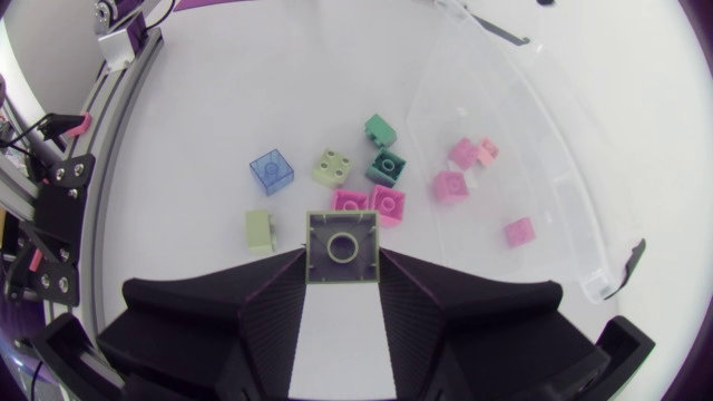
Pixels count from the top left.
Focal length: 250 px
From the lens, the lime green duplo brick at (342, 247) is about 9.6 cm away.
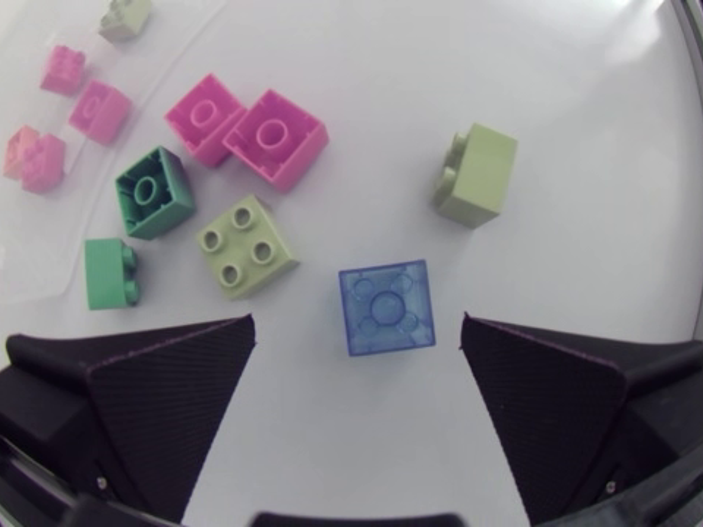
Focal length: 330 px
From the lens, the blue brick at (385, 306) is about 11.8 cm away.
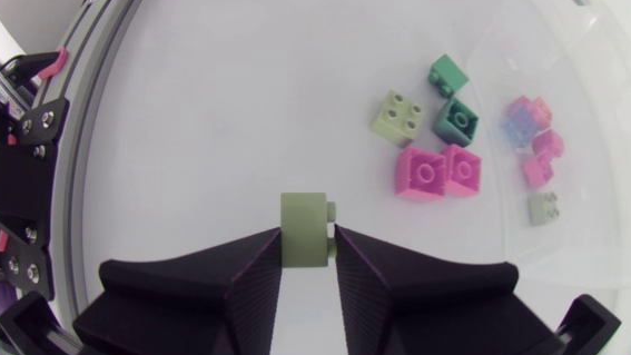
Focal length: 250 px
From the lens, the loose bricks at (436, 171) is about 16.9 cm away.
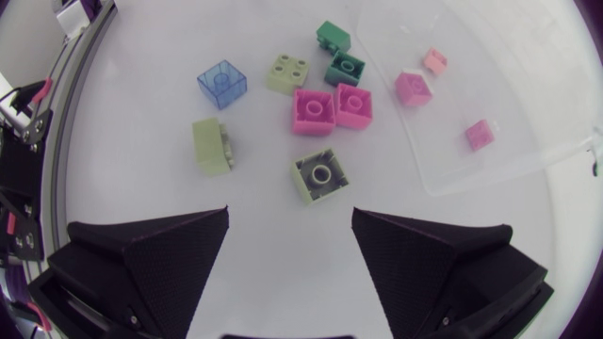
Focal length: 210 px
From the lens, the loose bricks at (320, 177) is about 15.3 cm away.
